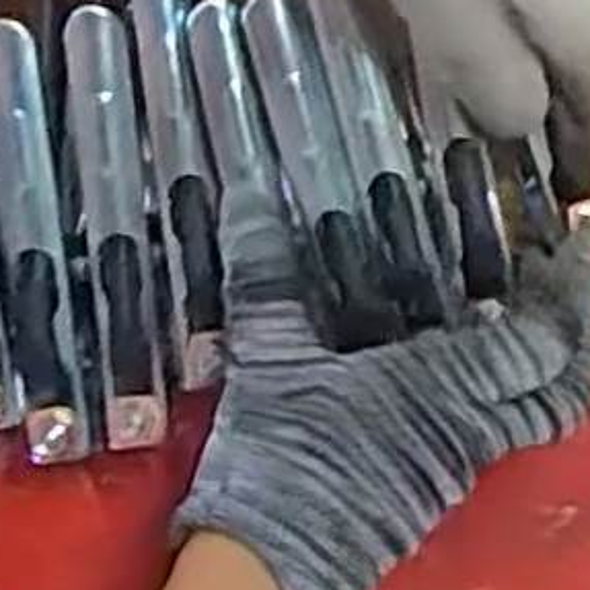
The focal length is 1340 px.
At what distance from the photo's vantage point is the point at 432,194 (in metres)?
0.434

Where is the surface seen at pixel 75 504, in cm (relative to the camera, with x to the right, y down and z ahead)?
(-7.4, 7.0, 47.5)

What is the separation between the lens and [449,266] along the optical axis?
0.424 m

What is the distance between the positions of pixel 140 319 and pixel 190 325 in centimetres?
1.6

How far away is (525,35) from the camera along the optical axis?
39.0cm

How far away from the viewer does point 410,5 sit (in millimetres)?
382

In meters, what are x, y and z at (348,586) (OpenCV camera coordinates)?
(0.016, 0.082, 0.391)

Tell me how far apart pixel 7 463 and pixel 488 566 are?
166mm

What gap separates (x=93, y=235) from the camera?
430 mm

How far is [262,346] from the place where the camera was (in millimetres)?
401

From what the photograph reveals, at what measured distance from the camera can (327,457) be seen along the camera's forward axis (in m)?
0.379

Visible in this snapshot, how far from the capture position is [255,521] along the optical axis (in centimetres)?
37.8

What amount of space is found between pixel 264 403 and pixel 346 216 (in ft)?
0.220

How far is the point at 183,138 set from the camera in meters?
0.427

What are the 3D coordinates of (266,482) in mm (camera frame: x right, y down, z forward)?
(-7, 51, 381)

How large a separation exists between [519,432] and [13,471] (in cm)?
18.0
